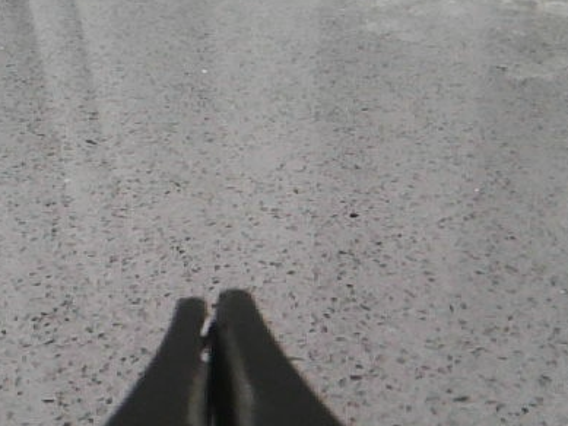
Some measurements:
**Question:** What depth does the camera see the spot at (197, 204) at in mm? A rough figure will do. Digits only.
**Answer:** 282

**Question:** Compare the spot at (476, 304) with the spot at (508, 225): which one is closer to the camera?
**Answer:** spot at (476, 304)

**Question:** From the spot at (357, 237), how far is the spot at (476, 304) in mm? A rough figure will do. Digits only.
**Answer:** 49

